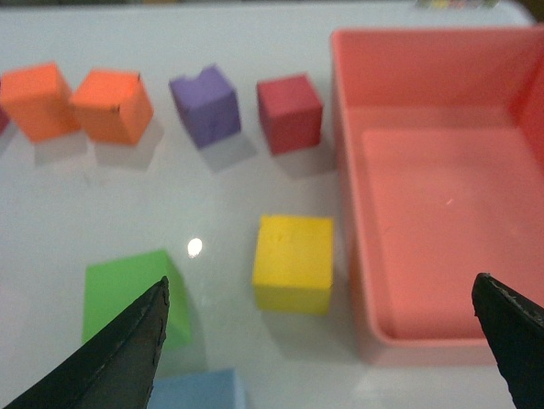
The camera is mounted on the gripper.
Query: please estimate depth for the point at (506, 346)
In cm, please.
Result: 8.5
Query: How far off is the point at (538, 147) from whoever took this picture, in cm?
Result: 39.8
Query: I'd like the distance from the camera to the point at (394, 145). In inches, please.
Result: 16.7
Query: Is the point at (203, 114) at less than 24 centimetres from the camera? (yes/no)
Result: No
